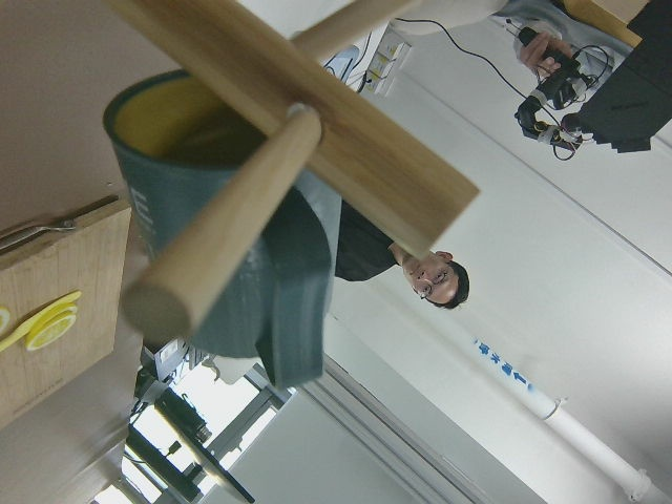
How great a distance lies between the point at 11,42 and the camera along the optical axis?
30.9cm

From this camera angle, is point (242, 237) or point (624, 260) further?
point (624, 260)

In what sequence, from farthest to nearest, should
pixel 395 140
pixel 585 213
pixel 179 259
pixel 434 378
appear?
pixel 434 378
pixel 585 213
pixel 395 140
pixel 179 259

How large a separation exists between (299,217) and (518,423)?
2.771 m

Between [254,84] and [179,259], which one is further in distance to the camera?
[254,84]

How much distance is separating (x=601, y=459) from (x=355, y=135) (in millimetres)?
2905

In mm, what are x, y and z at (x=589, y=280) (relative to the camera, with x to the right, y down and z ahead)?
(1260, 129, 2432)

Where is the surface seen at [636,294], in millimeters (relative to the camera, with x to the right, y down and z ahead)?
(1442, 190, 2341)

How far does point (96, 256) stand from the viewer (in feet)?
1.731

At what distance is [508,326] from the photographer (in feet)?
9.185

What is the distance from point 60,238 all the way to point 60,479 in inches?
31.98

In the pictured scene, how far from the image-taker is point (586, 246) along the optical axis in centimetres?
236.2

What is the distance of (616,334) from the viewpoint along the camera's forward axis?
2485 mm

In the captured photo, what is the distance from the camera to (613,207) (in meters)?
2.216

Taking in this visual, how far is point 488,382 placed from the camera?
263.7 cm

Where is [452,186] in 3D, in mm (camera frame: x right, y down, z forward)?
(22, -13, 92)

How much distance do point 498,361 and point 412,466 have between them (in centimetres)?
219.4

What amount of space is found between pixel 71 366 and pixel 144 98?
2.134 feet

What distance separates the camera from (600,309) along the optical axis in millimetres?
2474

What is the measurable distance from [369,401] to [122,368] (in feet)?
1.731

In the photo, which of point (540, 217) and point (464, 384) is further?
point (464, 384)

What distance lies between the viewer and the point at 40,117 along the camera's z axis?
1.208 ft

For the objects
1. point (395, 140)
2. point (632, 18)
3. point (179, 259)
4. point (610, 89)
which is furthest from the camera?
point (610, 89)
